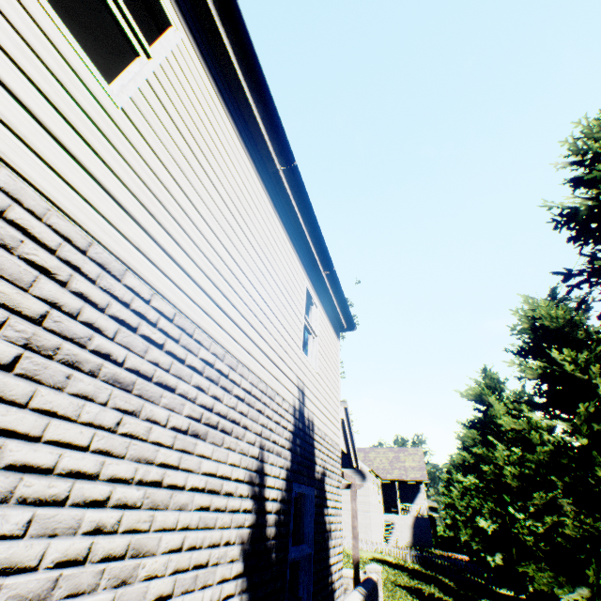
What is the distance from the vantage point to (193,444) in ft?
7.71

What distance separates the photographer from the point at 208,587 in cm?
229

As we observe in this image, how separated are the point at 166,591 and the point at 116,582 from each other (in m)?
0.46

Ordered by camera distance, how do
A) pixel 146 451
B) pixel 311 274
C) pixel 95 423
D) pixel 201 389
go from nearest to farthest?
pixel 95 423, pixel 146 451, pixel 201 389, pixel 311 274

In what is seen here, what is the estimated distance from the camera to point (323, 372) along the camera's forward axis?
6.42 metres

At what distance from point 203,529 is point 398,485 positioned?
43494 millimetres

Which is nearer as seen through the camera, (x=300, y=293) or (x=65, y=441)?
(x=65, y=441)

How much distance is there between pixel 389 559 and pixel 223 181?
2949 centimetres

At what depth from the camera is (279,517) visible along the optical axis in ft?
11.6

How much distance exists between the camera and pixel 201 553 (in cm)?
226

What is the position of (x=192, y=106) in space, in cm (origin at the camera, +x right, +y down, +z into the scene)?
(-108, -193, 299)

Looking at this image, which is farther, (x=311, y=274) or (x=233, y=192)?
(x=311, y=274)

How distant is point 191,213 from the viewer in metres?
2.73

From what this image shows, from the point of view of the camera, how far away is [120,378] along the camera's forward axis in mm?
1824

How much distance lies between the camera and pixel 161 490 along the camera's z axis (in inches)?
78.7

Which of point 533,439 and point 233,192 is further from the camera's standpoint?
point 533,439

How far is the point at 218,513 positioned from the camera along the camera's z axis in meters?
2.51

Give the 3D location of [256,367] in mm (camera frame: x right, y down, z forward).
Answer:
(-514, 790, 3537)

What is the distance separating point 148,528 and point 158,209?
218 centimetres

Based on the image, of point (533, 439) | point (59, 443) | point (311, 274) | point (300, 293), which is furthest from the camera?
point (533, 439)

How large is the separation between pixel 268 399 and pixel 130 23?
12.3ft

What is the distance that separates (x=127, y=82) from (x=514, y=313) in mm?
11430

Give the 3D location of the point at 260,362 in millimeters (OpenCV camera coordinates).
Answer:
(-485, 747, 3650)
